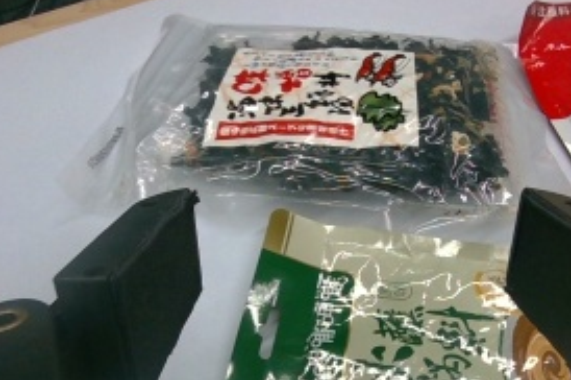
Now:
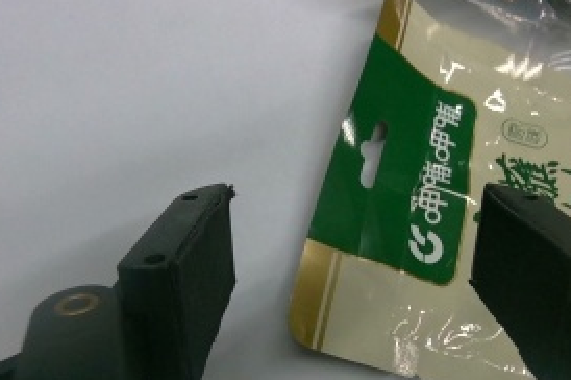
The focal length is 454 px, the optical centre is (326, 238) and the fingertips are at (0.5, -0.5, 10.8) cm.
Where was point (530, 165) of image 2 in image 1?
[400, 314]
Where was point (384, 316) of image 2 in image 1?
out of view
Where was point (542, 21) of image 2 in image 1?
[393, 206]
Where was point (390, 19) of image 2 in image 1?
[277, 232]
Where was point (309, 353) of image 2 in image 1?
out of view
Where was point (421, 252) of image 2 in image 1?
out of view
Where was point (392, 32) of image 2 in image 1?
[278, 241]
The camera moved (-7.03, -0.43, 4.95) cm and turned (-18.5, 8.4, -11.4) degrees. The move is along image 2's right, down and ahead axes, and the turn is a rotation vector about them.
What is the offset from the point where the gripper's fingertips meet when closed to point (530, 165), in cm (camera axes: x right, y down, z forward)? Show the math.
Same point in image 1: (400, 314)
Lens distortion: small
With the camera's turn undone = (400, 314) rotated by (18.5, -8.4, 11.4) degrees = (331, 173)
Shift in x = 331 - 530 = -199 px
Pixels from centre = 331 - 326 = 5 px
Depth = (focal length * move right - pixels from centre * move ahead) / shift = (454 * (-7.03) - 5 * 4.95) / (-199) = (-3191.62 - 24.75) / (-199) = -3216.37 / (-199) = 16.2 cm
Right of the camera = (x - centre x) * depth / focal length = (530 - 326) * 16.2 / 454 = 7.3 cm
Down from the camera = (y - centre y) * depth / focal length = (165 - 238) * 16.2 / 454 = -2.6 cm
Offset = (right, down, depth) - fingertips = (7.3, -2.6, 16.2) - (0.5, -0.5, 10.8) = (6.8, -2.1, 5.4) cm
Between the fingers? no
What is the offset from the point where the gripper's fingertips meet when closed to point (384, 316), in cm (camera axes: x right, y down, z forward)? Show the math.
Same point in image 1: out of view, so can't triangulate
Depth by eye ≈ 13.2 cm
Right of the camera = (x - centre x) * depth / focal length = (384 - 326) * 13.2 / 454 = 1.7 cm
Down from the camera = (y - centre y) * depth / focal length = (316 - 238) * 13.2 / 454 = 2.3 cm
Offset = (right, down, depth) - fingertips = (1.7, 2.3, 13.2) - (0.5, -0.5, 10.8) = (1.2, 2.8, 2.4) cm
Between the fingers? no
